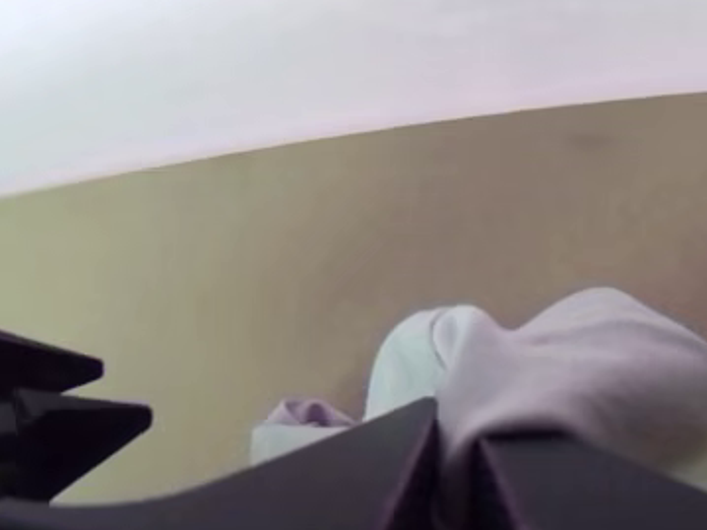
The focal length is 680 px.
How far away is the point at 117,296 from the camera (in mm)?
563

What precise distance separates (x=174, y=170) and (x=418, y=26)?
0.266 meters

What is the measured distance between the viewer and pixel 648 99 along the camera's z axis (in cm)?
49.2

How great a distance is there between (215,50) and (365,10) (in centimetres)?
13.1

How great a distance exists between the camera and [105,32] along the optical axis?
52.2cm

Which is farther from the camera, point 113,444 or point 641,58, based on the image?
point 641,58

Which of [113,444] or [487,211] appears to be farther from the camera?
[487,211]

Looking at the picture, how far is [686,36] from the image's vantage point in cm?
47.3

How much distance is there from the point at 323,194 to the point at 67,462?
316 mm

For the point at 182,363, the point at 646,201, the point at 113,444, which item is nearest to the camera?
the point at 113,444

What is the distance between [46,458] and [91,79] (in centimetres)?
39.2

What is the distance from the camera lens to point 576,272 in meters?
0.442

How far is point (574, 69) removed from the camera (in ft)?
1.699

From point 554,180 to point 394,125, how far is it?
0.167 m

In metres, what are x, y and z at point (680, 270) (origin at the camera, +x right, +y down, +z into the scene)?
(0.218, 0.005, 0.417)

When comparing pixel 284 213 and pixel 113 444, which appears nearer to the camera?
pixel 113 444

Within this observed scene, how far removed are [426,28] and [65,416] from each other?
379mm

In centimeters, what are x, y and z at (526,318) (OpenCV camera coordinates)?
(11.4, 3.6, 43.8)

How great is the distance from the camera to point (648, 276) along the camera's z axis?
0.423 meters

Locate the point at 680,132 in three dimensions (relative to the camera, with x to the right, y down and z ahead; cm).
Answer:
(24.8, -10.1, 46.8)

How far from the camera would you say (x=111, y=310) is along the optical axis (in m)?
0.558

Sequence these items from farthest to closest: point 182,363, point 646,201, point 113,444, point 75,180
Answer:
point 75,180
point 182,363
point 646,201
point 113,444

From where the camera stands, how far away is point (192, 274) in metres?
0.548
